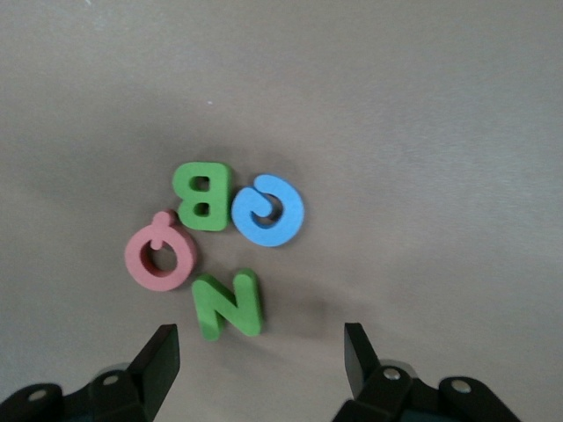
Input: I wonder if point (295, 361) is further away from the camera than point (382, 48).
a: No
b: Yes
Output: b: Yes
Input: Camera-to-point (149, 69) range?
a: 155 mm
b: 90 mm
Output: a: 155 mm
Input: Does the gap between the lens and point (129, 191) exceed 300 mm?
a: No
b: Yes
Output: a: No
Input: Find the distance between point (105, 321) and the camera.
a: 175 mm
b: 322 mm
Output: a: 175 mm
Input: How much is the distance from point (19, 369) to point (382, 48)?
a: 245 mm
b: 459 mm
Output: a: 245 mm
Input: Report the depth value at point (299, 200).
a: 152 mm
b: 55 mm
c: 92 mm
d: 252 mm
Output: a: 152 mm
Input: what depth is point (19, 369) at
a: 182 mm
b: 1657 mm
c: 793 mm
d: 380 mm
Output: a: 182 mm
